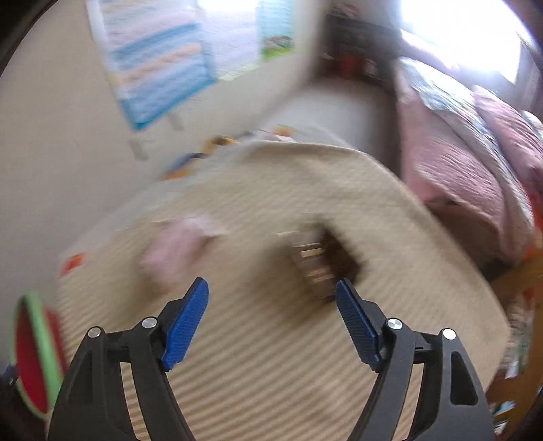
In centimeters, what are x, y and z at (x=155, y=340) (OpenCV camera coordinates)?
(-4.5, 4.4, 6.3)

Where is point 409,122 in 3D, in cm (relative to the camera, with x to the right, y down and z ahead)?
(39.0, -30.1, 44.0)

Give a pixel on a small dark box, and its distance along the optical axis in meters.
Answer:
[326, 265], 0.183 meters

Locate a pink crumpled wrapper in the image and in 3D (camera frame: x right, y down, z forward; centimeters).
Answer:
(176, 248), at (-8.5, 1.7, 17.3)

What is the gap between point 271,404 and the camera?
0.425 ft

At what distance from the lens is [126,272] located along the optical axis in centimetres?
20.0

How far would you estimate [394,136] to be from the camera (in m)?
1.087

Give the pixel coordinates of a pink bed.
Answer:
(475,163)

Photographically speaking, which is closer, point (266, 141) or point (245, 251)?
point (245, 251)

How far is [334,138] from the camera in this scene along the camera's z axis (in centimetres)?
30.1

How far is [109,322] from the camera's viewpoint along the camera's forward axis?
0.546 feet

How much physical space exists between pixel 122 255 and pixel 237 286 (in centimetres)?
15.9

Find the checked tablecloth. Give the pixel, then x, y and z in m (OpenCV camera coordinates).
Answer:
[272,383], at (0.000, 0.131, 0.141)

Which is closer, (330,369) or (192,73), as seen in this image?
(330,369)

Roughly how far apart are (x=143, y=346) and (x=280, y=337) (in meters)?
0.130

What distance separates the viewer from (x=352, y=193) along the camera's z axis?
240 millimetres

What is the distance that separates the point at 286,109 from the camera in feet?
4.111

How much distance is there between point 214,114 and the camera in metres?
0.762

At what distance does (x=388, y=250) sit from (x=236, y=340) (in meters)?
0.178

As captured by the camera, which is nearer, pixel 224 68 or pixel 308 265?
pixel 308 265

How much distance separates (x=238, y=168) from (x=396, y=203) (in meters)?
0.213
